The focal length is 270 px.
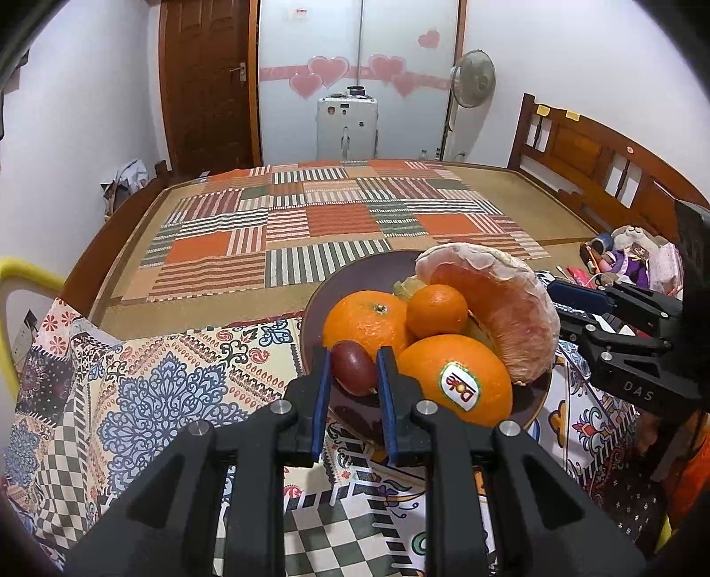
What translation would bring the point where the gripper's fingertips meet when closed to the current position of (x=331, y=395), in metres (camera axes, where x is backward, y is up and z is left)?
(-0.027, -0.032, 0.014)

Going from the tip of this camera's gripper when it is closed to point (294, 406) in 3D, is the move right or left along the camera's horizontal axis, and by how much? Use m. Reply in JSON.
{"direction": "left", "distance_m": 0.019}

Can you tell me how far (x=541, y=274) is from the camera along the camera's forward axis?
290mm

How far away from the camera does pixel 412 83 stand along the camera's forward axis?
1605 millimetres

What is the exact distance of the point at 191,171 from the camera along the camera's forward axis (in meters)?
2.124

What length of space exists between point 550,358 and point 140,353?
0.320m

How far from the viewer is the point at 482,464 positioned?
61mm

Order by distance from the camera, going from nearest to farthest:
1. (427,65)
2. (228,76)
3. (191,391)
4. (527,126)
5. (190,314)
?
1. (191,391)
2. (190,314)
3. (527,126)
4. (427,65)
5. (228,76)

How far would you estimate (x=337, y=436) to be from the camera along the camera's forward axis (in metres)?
0.157

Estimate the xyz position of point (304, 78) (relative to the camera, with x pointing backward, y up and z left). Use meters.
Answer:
(-1.454, 1.429, 0.355)

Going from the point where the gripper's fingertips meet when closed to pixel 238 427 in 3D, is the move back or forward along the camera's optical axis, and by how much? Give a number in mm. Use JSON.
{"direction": "back", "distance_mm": 60}

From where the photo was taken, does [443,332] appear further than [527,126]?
No

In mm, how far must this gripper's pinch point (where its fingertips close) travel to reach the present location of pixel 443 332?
48

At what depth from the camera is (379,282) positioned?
0.811ft

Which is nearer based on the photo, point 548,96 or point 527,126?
point 548,96

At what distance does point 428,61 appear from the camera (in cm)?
149.1

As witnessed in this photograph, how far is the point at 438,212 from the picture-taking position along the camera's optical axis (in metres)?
0.809

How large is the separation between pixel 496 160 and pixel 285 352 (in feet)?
6.286

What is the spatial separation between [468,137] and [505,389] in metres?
2.167

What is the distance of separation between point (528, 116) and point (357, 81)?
117.6 centimetres

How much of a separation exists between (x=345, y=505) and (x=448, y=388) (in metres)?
0.098

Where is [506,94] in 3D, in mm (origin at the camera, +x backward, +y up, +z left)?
(-1239, 1245, -982)

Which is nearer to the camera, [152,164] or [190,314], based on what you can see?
[190,314]

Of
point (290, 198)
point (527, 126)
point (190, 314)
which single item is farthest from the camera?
point (527, 126)

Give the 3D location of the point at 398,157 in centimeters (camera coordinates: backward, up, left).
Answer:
(-200.0, 103.0, -34.0)

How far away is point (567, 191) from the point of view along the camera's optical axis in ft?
3.458

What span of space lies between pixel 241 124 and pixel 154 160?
34.87 inches
